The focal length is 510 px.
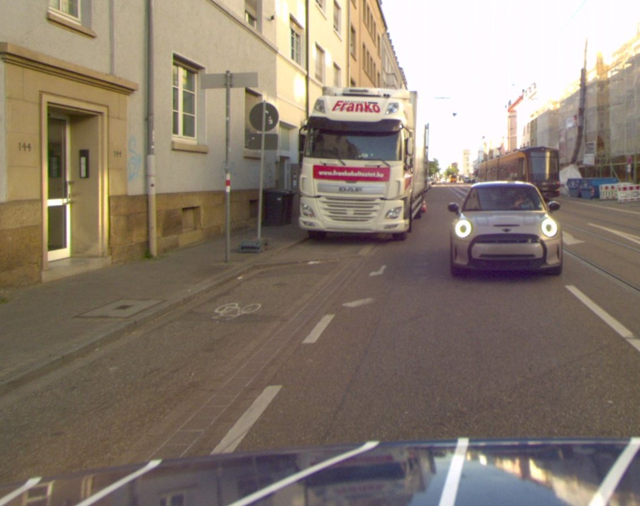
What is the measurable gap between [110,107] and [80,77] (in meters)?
0.72

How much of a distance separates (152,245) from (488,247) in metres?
6.14

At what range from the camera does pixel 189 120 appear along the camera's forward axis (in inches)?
474

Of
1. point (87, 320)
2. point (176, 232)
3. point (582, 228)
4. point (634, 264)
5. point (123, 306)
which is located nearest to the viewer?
point (87, 320)

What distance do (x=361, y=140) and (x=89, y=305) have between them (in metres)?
6.29

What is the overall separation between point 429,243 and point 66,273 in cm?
737

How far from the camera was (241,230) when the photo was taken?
1451 cm

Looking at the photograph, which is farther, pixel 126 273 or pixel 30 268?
pixel 126 273

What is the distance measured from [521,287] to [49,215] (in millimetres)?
6901

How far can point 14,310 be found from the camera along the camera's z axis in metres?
7.39

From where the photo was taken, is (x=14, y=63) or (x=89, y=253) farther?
(x=89, y=253)

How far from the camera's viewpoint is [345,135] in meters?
11.5

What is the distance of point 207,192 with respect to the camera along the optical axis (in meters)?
12.6

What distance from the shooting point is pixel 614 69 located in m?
31.9

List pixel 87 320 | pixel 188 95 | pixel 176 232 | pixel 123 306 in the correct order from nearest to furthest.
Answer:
pixel 87 320 → pixel 123 306 → pixel 176 232 → pixel 188 95

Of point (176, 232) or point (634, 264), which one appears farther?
point (176, 232)

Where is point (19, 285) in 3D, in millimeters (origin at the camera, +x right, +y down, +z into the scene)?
(-3477, 314, 7763)

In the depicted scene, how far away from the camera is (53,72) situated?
779cm

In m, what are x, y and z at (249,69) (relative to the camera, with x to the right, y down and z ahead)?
(-1.74, -5.01, 14.48)

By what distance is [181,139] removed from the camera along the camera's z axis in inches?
466

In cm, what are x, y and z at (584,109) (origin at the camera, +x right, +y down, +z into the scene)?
(2260, -1211, 3889)

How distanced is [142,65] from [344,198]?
14.9 ft

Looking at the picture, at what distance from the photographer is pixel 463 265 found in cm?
717
